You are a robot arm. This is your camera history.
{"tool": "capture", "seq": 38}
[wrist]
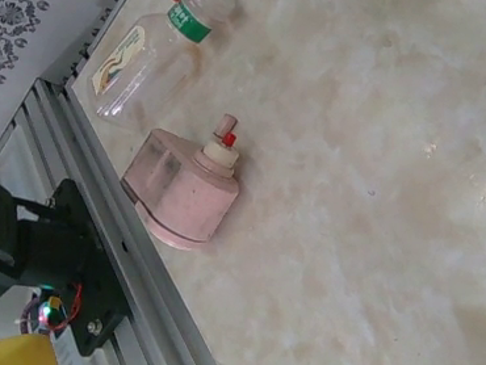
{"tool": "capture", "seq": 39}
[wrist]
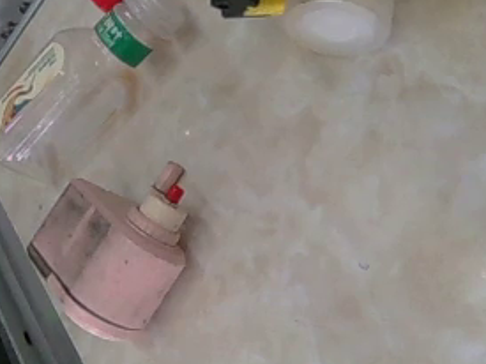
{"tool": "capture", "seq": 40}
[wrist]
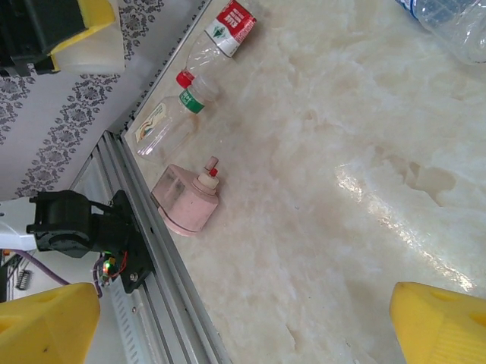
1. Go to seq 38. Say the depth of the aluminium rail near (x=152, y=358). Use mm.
about 452 millimeters
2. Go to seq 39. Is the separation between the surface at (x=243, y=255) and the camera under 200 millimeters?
no
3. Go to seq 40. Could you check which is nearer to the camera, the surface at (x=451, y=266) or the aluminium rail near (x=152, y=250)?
the surface at (x=451, y=266)
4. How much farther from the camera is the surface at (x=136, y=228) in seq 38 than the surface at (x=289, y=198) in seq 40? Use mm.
188 millimeters
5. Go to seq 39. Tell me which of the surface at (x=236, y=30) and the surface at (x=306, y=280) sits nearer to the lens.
the surface at (x=306, y=280)
